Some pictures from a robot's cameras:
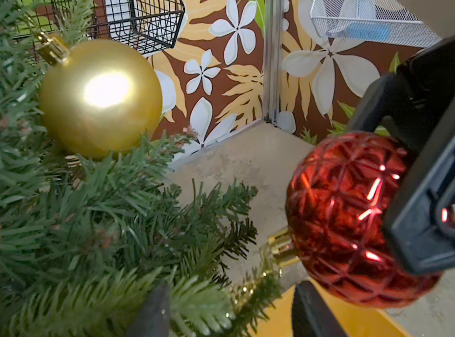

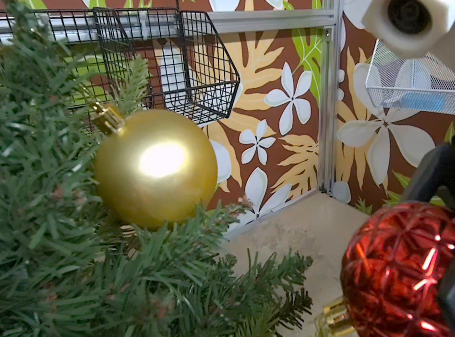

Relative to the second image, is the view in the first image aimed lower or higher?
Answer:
Lower.
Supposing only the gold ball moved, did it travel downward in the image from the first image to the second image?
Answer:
Yes.
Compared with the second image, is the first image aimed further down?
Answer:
Yes.
